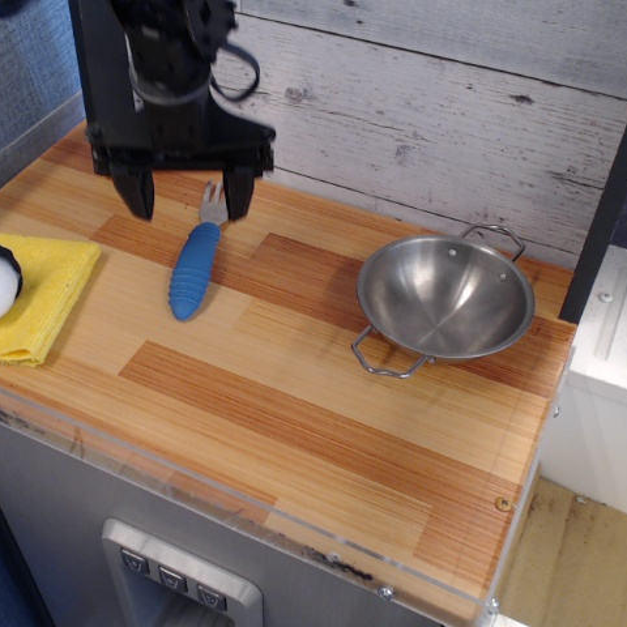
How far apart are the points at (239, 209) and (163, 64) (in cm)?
11.7
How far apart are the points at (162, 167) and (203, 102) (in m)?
0.05
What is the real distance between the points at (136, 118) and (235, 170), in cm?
6.1
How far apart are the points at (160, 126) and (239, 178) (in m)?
0.06
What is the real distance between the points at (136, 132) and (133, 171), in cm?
2.2
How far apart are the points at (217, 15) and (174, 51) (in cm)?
2.6
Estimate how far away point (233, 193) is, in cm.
45.5
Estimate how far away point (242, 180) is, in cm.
44.4
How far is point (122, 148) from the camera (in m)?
0.44
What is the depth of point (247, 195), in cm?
45.6
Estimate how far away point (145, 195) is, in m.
0.47
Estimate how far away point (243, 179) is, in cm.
44.3
